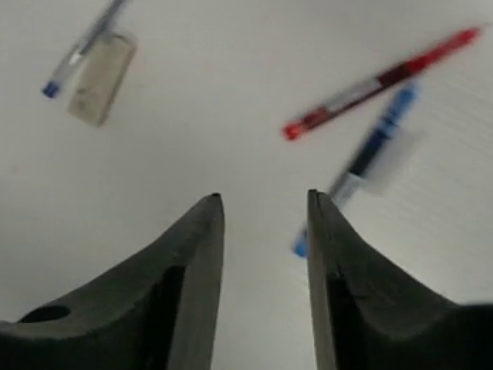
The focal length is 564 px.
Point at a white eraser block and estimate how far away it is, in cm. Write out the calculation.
Pixel: (99, 77)
Edge pixels: (83, 119), (120, 33)
Size in the image = sqrt((120 - 83)**2 + (119 - 33)**2) = 94 px
Real size ~ 5.8 cm
Distance from the camera = focal length * real size / size in the image = 564 * 5.8 / 94 = 34.8 cm
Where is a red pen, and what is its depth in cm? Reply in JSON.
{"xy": [381, 86], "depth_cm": 29.9}
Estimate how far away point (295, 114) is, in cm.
31.5
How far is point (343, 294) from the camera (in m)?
0.082
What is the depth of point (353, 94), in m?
0.303
